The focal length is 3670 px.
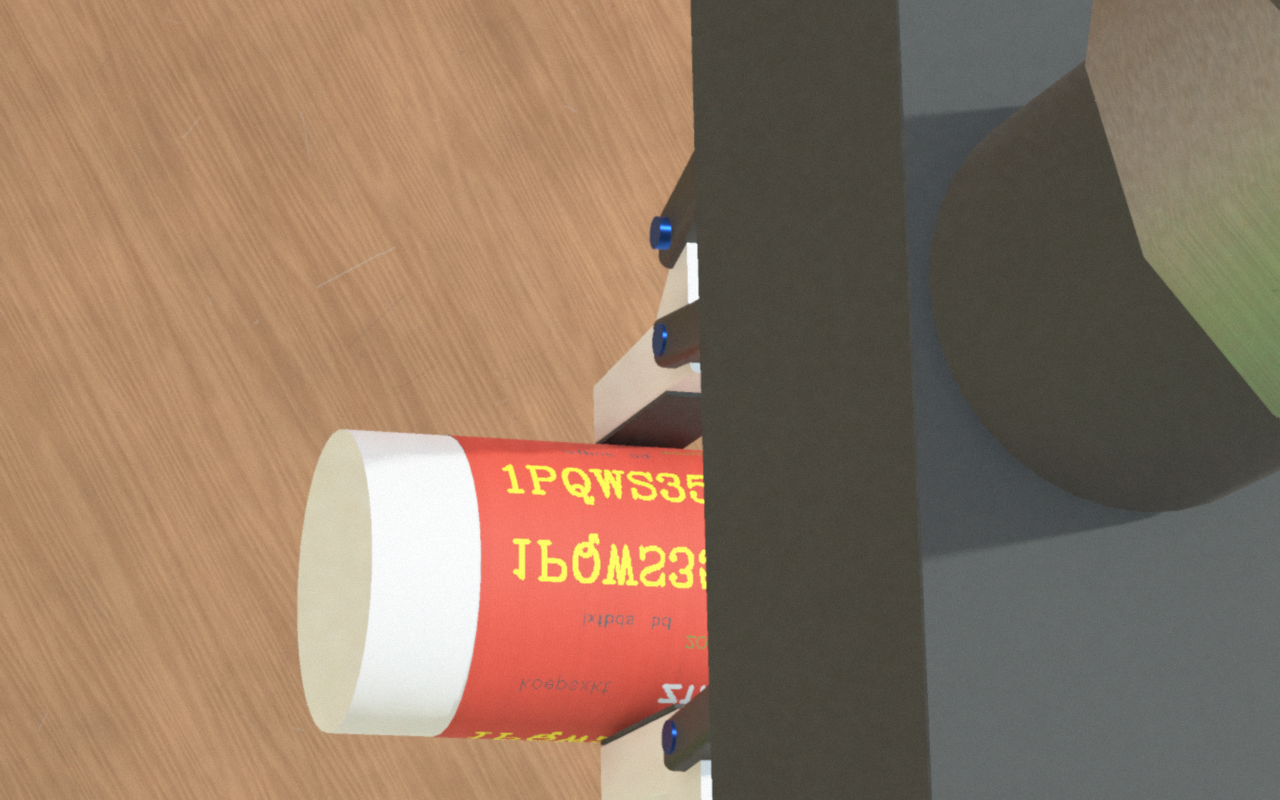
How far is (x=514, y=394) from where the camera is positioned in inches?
58.80

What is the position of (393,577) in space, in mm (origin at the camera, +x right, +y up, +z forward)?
(-33, -24, 490)

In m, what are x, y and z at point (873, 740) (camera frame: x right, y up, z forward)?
(0.024, -0.035, 0.376)

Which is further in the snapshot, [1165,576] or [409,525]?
[409,525]

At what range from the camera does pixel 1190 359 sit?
0.34 meters

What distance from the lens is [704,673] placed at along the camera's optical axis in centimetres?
50.6

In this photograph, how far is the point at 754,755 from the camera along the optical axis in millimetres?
409

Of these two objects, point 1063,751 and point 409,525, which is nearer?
point 1063,751

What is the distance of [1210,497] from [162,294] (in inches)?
45.34

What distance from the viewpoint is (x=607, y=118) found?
58.80 inches

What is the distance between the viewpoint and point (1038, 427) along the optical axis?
36.3 cm

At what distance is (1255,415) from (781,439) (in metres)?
0.08

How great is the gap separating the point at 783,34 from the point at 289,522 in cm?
109.5

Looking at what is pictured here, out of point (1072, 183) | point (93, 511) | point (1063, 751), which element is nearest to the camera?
point (1072, 183)

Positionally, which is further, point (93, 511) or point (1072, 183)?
point (93, 511)

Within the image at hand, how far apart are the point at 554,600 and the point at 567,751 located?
100.4 centimetres

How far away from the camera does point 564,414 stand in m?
1.49

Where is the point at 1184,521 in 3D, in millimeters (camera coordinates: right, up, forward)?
(56, -13, 379)

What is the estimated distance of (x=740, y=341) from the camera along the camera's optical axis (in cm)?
42.1

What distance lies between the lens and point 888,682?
37.4 cm

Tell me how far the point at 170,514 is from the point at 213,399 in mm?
50

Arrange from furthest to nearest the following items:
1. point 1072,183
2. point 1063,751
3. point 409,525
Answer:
point 409,525, point 1063,751, point 1072,183

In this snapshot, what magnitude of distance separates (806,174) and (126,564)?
1.12 metres
